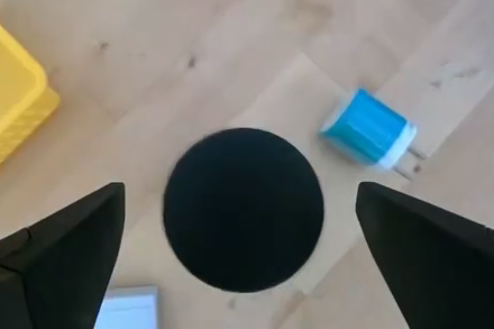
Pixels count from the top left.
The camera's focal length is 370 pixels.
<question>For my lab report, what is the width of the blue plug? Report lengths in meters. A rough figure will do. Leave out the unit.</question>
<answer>0.04</answer>
